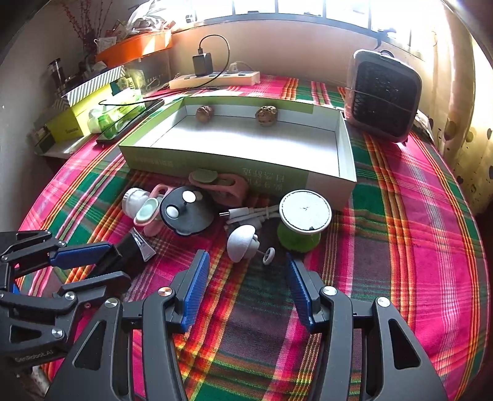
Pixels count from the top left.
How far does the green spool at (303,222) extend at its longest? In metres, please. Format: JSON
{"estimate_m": 0.043}
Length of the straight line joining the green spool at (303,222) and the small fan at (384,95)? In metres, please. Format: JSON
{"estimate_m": 0.236}
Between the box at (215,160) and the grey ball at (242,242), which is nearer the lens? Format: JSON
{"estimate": "grey ball"}
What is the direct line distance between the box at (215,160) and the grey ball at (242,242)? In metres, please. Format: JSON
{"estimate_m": 0.073}
